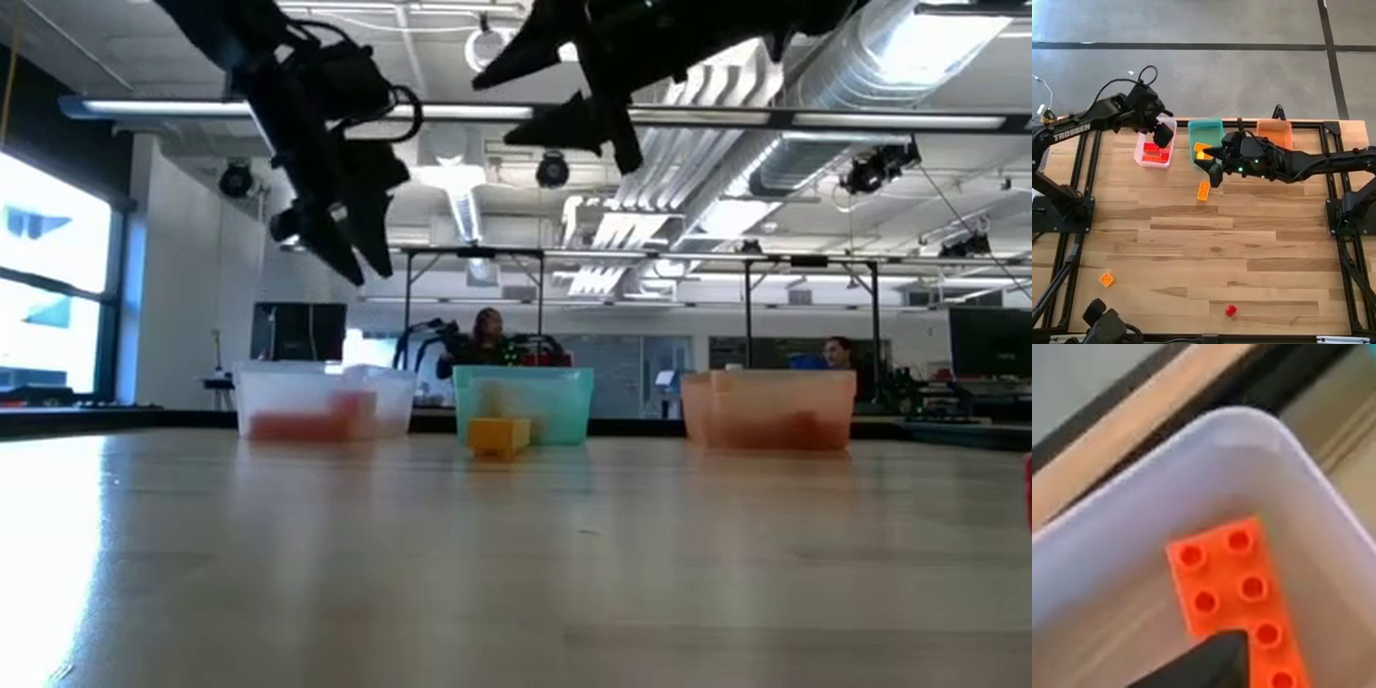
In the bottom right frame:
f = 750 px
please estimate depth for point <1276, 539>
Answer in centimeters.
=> About 26.9 cm.
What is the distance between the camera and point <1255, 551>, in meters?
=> About 0.249 m.
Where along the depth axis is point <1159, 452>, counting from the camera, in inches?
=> About 8.6 in.
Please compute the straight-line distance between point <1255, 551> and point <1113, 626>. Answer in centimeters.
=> About 6.0 cm.
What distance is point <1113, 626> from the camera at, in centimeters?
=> About 27.1 cm.
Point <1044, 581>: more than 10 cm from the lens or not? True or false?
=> True.
